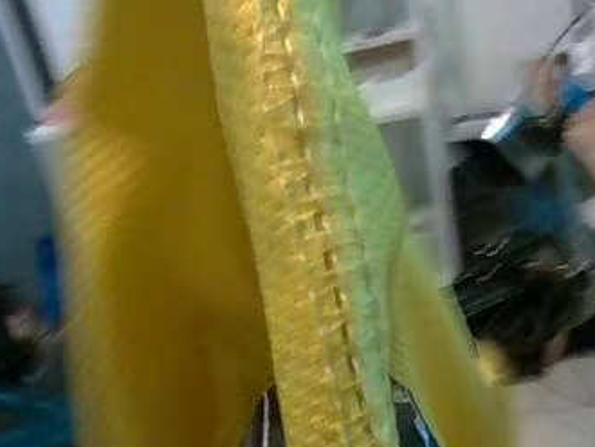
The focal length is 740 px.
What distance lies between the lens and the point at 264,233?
0.065m

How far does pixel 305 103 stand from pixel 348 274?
0.60 inches

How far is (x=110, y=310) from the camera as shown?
102mm

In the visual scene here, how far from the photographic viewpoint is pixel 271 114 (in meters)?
0.065

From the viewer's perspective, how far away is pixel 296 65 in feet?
0.213

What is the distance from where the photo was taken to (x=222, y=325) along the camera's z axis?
107mm

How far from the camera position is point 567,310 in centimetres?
39.4

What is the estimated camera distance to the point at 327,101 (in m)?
0.065

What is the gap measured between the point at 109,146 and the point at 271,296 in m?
0.048

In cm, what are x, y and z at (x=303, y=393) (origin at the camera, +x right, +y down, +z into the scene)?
(0.1, 1.5, 6.2)

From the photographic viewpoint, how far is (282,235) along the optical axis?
6.4 cm

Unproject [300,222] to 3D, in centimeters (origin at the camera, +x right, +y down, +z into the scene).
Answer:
(0.0, 0.0, 6.3)

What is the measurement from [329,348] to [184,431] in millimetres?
53

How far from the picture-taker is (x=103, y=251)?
10.2 cm

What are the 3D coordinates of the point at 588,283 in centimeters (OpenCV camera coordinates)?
(15.5, 3.3, 39.5)

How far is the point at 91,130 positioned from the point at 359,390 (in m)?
0.060
